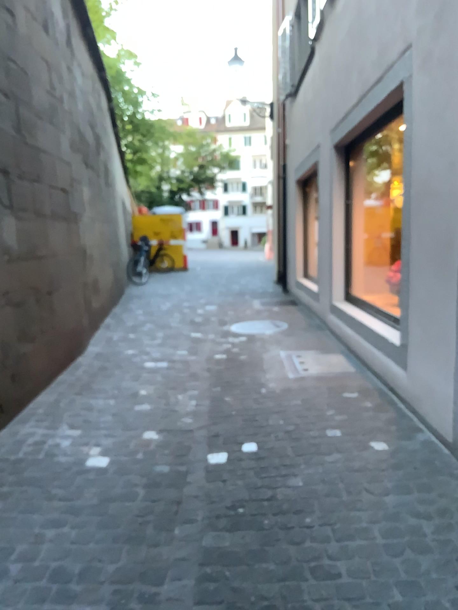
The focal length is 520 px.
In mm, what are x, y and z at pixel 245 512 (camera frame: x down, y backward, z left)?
(924, -2227, -76)

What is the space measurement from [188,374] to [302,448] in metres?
1.69

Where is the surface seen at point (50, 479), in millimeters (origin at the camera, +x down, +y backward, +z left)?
(893, -2551, 879)

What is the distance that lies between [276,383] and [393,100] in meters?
2.19

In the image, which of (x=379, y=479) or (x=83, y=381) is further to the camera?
(x=83, y=381)

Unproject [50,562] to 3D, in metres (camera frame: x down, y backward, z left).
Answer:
(0.99, -1.93, 0.66)

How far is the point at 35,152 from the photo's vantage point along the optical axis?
413cm

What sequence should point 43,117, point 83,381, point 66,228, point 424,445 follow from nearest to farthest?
1. point 424,445
2. point 83,381
3. point 43,117
4. point 66,228

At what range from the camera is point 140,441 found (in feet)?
9.84

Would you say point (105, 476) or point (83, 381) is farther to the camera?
point (83, 381)

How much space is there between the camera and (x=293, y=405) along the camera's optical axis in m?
3.47

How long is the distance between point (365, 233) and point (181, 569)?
3490mm

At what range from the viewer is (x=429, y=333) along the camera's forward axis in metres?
2.89

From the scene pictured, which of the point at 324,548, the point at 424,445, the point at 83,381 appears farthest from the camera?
the point at 83,381

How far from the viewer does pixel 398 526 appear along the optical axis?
2059 millimetres

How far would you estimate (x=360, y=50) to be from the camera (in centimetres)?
415

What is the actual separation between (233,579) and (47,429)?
174 centimetres

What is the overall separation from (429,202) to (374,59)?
4.88ft

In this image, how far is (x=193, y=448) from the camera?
2896mm

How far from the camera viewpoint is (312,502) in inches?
89.1

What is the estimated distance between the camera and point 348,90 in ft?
15.1

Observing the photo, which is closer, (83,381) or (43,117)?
(83,381)

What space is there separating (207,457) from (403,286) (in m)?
1.55
